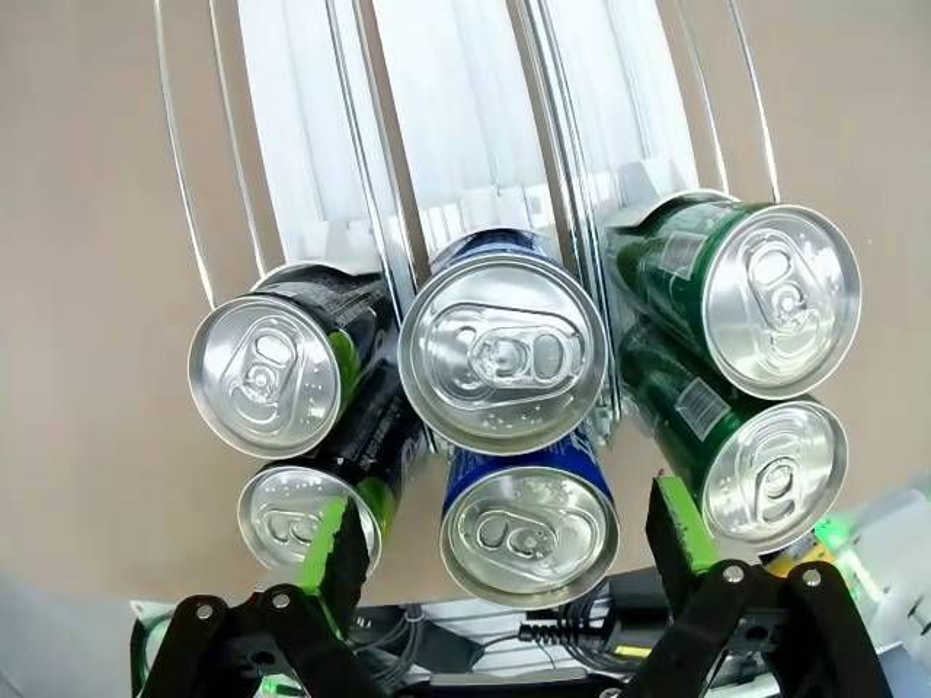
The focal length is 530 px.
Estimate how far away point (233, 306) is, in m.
0.15
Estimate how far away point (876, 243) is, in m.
0.24
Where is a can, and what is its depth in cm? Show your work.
Location: (502, 345)
Edges: (432, 276), (572, 430)
Apparent size = √((572 - 432)² + (430 - 276)²) = 208 px
True size ≈ 5.1 cm
Distance = focal length · true size / apparent size = 530 · 5.1 / 208 = 13.0 cm
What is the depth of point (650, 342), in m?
0.22
